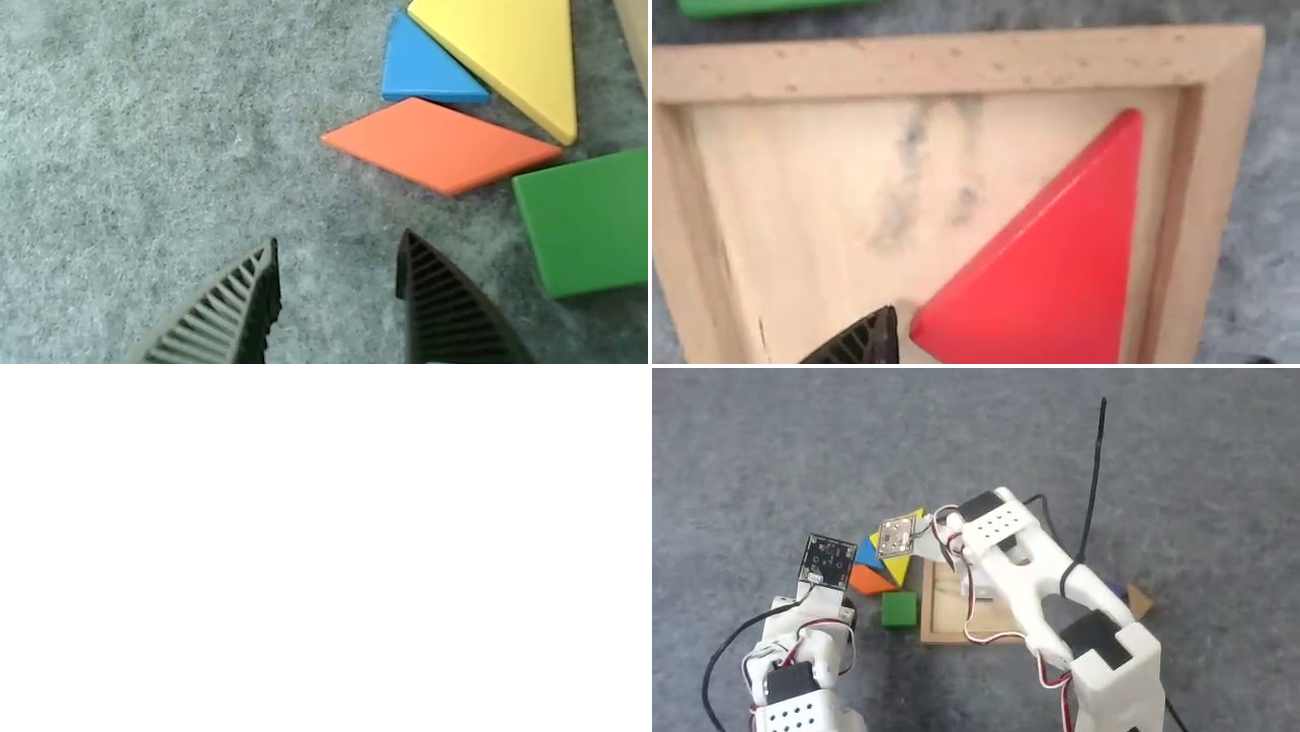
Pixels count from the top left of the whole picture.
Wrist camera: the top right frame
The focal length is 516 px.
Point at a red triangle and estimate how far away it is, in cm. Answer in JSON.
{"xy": [1050, 303], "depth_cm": 12.8}
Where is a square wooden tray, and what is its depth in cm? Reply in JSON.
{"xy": [915, 58], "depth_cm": 10.9}
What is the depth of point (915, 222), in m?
0.131
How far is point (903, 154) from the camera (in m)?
0.125
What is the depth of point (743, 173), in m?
0.127
